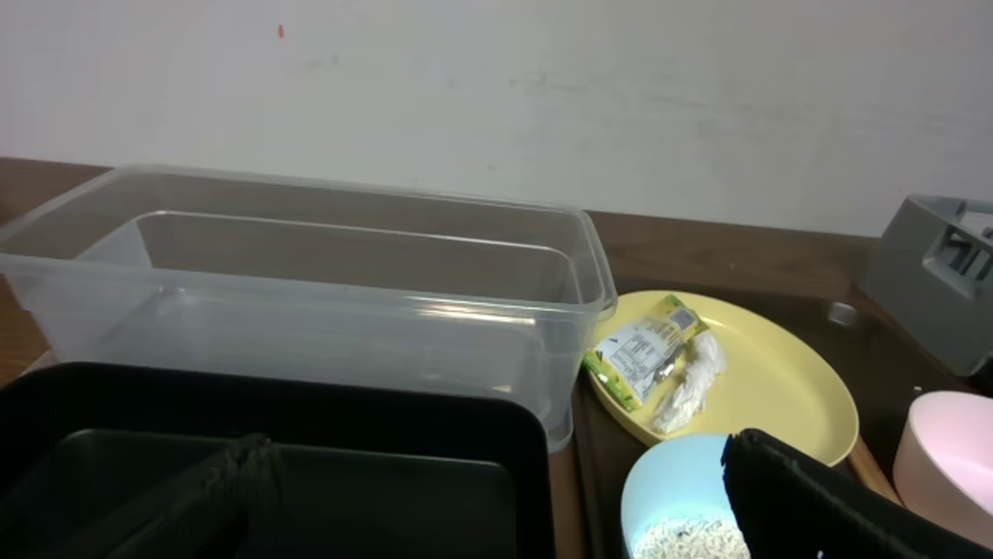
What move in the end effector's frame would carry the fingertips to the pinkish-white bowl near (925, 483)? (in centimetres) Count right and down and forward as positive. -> 23.0, 14.4, 12.3
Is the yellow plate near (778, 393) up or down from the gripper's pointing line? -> down
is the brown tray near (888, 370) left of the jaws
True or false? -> false
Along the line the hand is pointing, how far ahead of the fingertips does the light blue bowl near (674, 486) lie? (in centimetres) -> 11.6
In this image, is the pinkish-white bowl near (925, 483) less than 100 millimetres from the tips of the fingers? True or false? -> false
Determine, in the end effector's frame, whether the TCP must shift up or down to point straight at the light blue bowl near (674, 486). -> down
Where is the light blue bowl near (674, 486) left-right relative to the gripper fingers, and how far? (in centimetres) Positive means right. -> 9.0
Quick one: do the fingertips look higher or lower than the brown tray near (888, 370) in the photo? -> lower
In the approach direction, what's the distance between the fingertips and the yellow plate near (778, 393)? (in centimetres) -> 21.7
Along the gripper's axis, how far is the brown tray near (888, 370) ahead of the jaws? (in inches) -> 10.2
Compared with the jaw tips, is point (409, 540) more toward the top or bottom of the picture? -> bottom
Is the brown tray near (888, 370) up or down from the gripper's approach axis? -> down
